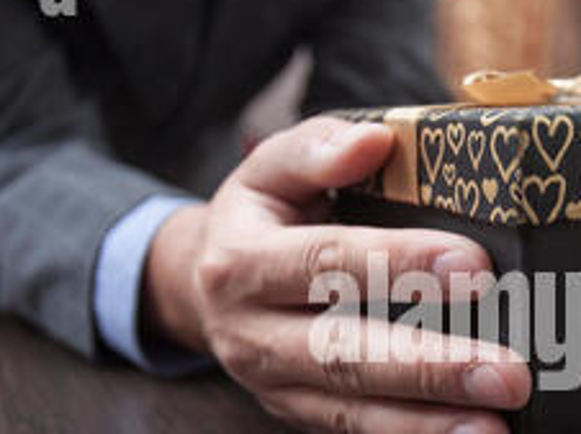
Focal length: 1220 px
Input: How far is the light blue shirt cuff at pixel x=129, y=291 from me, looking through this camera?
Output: 48.1 centimeters
